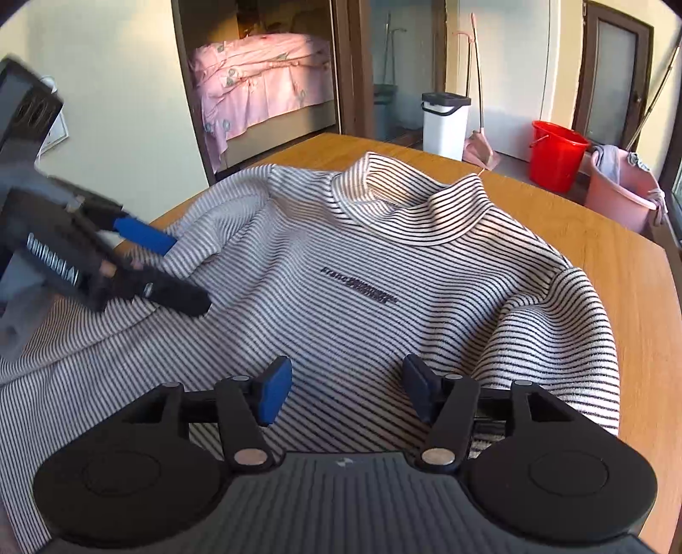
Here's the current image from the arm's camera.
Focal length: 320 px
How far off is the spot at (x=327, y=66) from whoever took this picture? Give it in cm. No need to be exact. 151
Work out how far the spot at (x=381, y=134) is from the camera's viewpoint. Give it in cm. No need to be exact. 155
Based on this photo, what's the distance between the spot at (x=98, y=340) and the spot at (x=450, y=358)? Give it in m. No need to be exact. 0.25
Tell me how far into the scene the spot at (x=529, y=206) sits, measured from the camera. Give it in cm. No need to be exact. 29
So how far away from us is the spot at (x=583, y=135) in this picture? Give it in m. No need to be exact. 1.27
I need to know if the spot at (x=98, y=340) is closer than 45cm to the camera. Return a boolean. true
